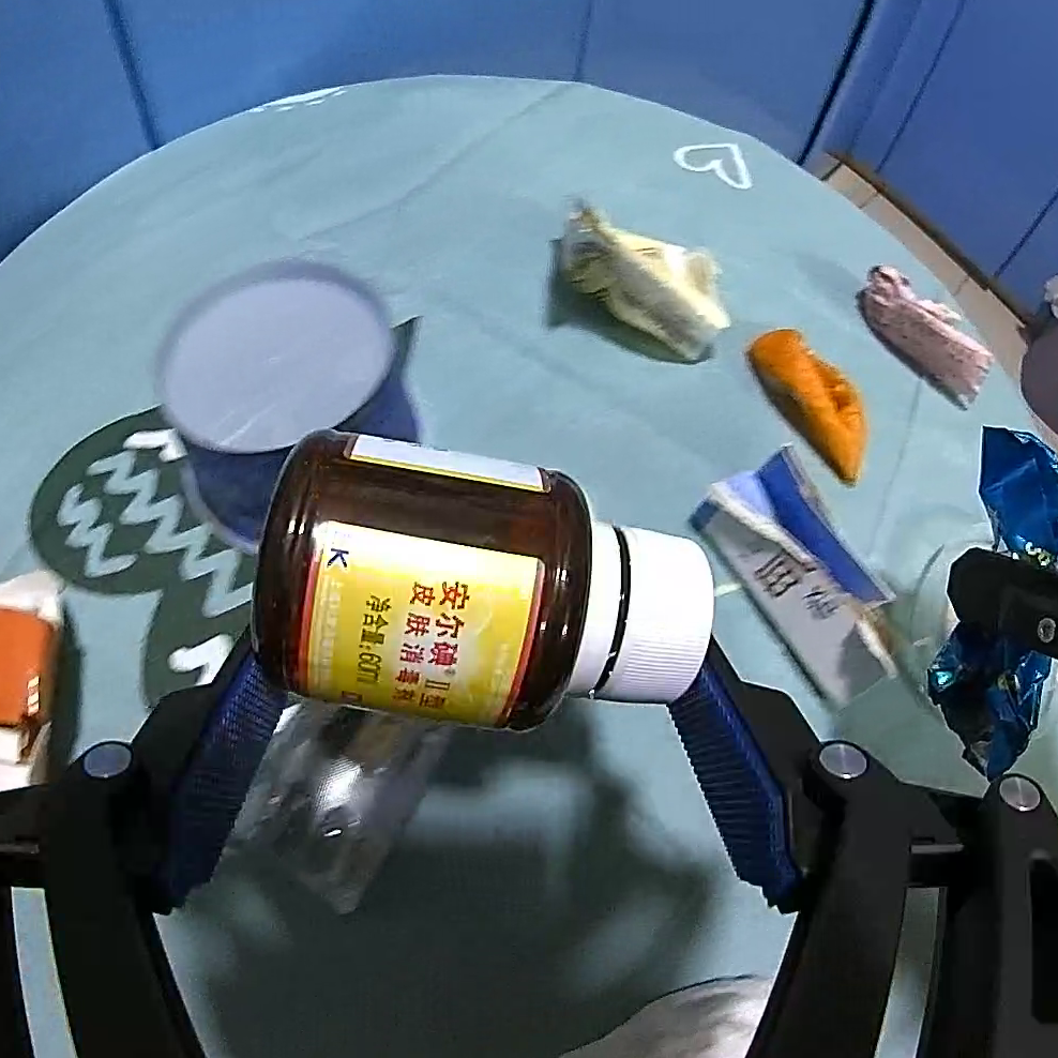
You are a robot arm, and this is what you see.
Prompt: What's the depth to the blue cup?
A: 18 centimetres
B: 34 centimetres
Response: A

Prompt: What's the depth to the white lid located at (664, 577)?
A: 15 centimetres
B: 10 centimetres
C: 6 centimetres
Response: B

Prompt: What's the depth to the brown pill bottle?
A: 5 centimetres
B: 9 centimetres
Response: B

Prompt: Jaw opening for the brown pill bottle?
A: 4 centimetres
B: 2 centimetres
Response: A

